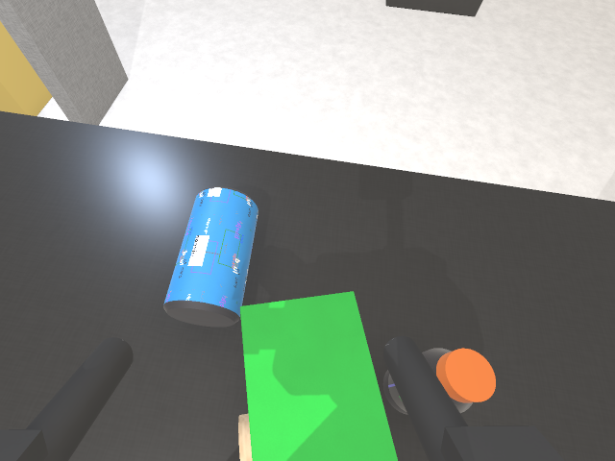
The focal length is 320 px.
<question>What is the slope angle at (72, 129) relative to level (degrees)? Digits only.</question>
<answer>0</answer>
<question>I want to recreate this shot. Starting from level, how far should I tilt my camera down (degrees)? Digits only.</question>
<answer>60</answer>
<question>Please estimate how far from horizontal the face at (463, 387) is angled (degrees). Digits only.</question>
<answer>0</answer>
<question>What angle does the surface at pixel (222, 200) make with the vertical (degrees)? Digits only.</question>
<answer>86</answer>
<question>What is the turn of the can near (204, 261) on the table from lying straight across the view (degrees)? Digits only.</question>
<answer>86</answer>
